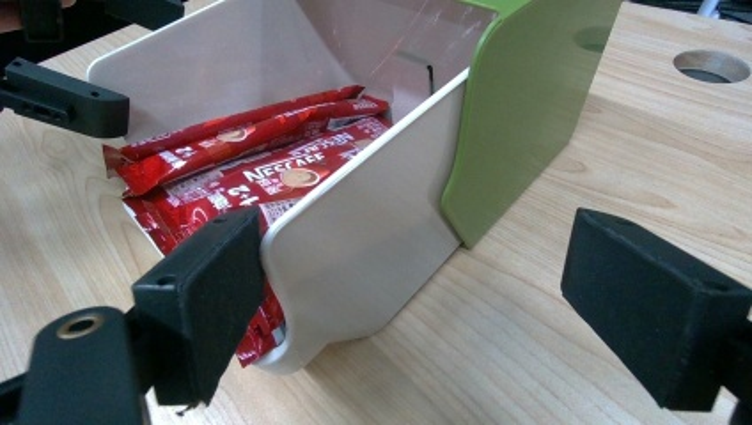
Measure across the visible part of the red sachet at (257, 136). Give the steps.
Physical span: about 13.4 cm
Edges: (125, 182), (374, 97)
Span in pixels = sqrt((374 - 125)^2 + (182 - 97)^2) = 263 px
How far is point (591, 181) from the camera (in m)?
0.239
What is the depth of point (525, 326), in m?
0.185
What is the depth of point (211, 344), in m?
0.068
